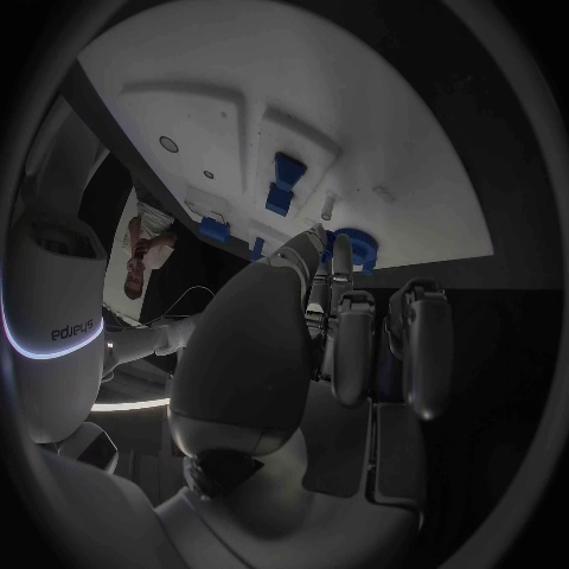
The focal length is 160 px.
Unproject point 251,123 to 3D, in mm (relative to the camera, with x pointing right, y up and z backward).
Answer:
(-23, 87, -87)

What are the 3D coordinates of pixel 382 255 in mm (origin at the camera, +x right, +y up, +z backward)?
(119, 29, -178)

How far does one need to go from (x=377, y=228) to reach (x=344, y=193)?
1.84 inches

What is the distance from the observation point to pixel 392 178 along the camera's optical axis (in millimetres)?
83

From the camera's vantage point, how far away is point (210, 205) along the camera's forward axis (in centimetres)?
20.5

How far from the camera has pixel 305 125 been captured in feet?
0.251

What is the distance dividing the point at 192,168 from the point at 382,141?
0.582 feet

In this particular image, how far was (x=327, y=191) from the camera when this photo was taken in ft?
0.405

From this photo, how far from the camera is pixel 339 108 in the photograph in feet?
0.201

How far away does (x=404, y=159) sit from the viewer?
0.221 feet

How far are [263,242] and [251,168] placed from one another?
14.7cm

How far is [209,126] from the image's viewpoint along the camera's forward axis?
0.086 m

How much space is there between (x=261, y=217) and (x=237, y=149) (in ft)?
0.387

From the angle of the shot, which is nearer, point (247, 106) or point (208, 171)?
point (247, 106)

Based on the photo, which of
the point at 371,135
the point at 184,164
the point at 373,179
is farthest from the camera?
the point at 184,164

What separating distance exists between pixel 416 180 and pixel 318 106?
7.0 cm

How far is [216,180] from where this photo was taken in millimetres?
157

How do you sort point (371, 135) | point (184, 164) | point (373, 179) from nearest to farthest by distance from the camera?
point (371, 135) → point (373, 179) → point (184, 164)

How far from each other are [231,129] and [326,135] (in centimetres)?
6.4

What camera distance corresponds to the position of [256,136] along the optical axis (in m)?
0.097

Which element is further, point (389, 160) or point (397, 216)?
point (397, 216)

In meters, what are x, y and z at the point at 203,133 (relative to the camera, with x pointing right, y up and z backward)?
(-0.063, 0.093, -0.093)

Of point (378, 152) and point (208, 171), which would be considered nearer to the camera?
point (378, 152)
